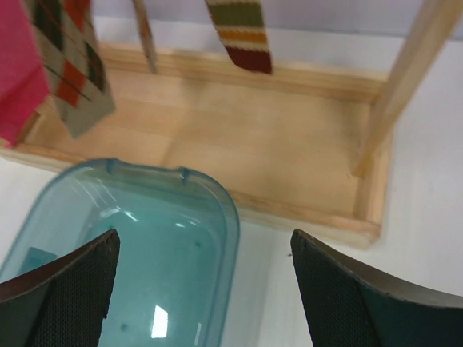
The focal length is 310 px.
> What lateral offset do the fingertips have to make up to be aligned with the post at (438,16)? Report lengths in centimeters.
Maybe 15.8 cm to the right.
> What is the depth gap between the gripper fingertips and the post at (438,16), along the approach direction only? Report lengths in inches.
Close to 5.6 in.
